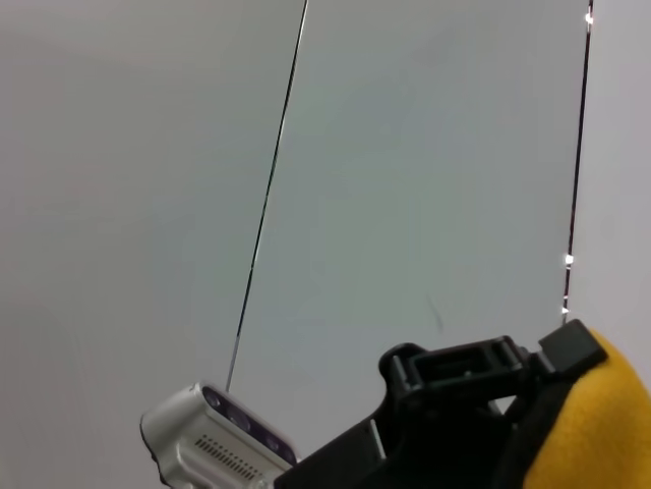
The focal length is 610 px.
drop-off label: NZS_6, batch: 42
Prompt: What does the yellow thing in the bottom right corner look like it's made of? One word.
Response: Fabric

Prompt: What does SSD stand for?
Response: Solid-state drive

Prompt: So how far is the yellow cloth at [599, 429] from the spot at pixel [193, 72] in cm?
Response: Approximately 59.3 cm.

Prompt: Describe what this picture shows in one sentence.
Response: A plain grey paneled surface with two dark seams fills the view, with a silver camera-like device, black mechanical parts and something fuzzy and yellow along the bottom.

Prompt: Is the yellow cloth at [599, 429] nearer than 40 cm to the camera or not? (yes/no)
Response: Yes.

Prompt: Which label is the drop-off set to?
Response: NZS_6

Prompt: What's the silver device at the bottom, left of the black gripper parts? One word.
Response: Camera

